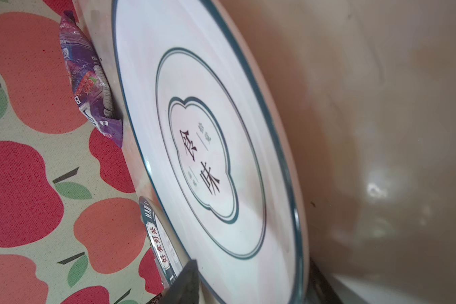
the plate at (203, 117) sideways distance from gripper: 2.2 centimeters left.
the plate at (203, 117) ahead of fingertips along the gripper's axis: 4.1 centimeters.
hand-cam up/down offset from the tool axis to the plate at (203, 117): 5.0 centimeters up.
